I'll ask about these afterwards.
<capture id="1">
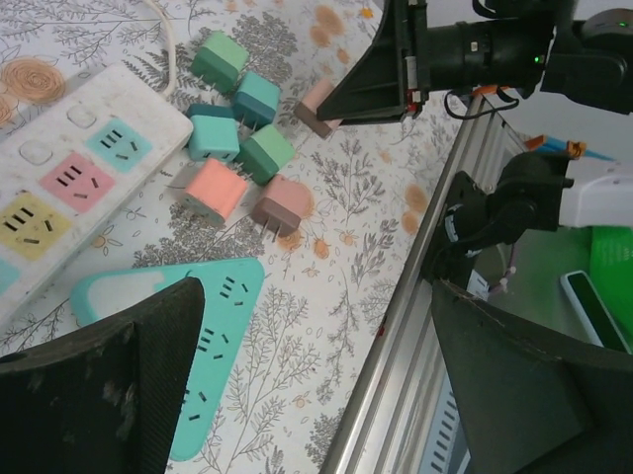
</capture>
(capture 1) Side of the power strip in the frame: left.
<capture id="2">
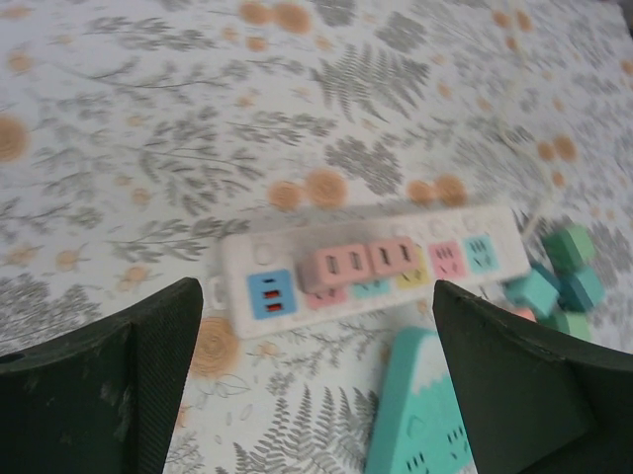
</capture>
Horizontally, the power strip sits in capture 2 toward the right.
